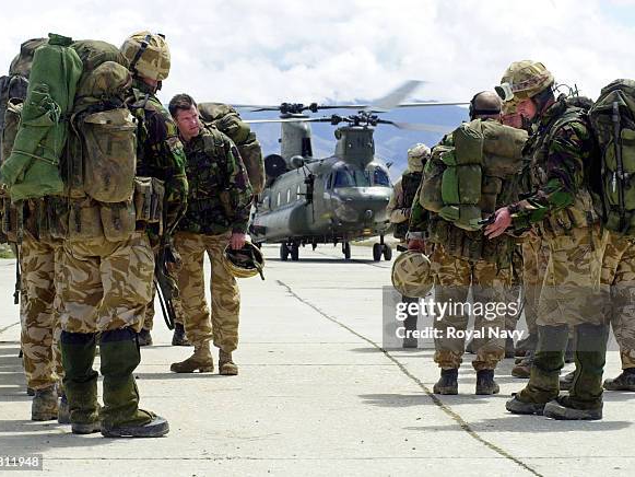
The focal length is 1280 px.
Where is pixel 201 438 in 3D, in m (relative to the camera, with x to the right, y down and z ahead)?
(-0.56, 0.97, 6.21)

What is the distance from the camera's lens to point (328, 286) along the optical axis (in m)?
19.8

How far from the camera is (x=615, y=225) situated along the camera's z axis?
6.75 meters

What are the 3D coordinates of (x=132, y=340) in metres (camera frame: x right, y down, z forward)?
(-0.90, 0.50, 6.24)

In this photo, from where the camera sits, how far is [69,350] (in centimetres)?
628

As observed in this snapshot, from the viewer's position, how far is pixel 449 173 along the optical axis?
7587 mm

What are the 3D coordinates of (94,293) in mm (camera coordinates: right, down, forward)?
(-1093, 271, 6282)

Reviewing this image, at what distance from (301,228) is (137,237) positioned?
1031 inches

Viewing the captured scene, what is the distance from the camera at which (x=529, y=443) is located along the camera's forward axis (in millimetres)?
6094

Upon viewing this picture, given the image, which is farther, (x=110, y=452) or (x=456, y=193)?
(x=456, y=193)

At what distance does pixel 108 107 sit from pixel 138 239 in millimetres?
660

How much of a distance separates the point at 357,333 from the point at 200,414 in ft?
16.0

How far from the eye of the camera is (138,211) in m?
6.18

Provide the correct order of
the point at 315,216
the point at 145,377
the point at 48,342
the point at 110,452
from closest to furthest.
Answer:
1. the point at 110,452
2. the point at 48,342
3. the point at 145,377
4. the point at 315,216

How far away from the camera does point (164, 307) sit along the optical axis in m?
7.78

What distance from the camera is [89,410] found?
6321mm

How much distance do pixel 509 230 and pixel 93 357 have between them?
2.34m

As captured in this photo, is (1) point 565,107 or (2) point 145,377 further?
(2) point 145,377

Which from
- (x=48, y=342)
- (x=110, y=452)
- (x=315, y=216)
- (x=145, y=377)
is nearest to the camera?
(x=110, y=452)

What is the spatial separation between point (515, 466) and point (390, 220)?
5.56 metres

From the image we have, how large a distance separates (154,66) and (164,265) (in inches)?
42.0

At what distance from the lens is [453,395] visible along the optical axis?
7.84 m

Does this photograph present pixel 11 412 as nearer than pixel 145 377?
Yes
